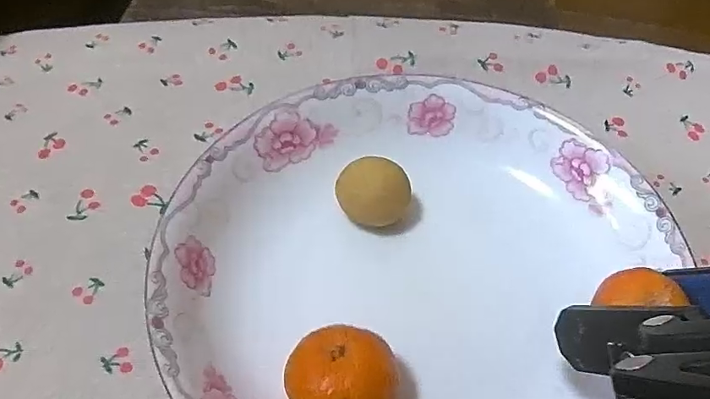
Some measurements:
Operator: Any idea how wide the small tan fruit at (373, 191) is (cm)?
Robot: 2.7 cm
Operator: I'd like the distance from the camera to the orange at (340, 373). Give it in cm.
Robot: 17.4 cm
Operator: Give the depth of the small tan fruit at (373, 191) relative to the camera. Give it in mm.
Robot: 226 mm
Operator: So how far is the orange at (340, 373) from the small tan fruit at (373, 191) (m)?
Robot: 0.078 m
